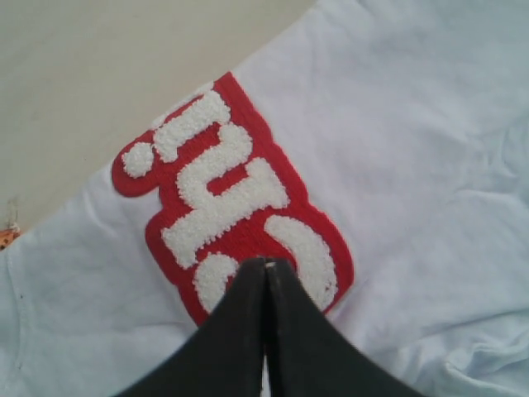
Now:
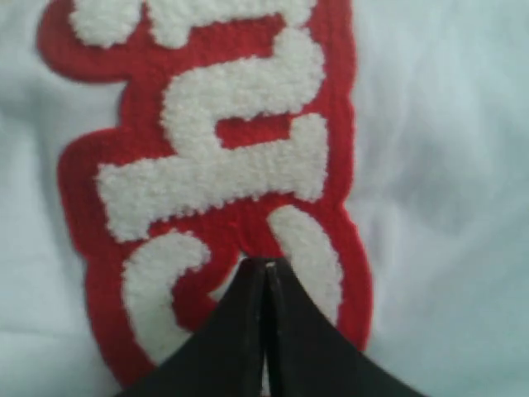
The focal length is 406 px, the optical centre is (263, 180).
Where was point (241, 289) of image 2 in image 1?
on the gripper
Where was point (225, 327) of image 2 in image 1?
on the gripper
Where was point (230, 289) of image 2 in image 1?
on the gripper
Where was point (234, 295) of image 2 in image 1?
on the gripper
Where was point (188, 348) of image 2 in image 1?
on the gripper
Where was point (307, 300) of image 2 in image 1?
on the gripper
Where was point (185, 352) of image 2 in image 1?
on the gripper
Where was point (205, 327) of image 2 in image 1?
on the gripper
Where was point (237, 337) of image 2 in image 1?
on the gripper
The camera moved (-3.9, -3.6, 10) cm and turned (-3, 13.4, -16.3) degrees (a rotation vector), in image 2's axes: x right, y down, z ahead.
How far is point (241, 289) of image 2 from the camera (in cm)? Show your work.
In image 1: it moves with the camera, so can't triangulate
Depth by eye ≈ 9.5 cm
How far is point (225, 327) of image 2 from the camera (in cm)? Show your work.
In image 1: it moves with the camera, so can't triangulate
Depth by eye ≈ 8.0 cm
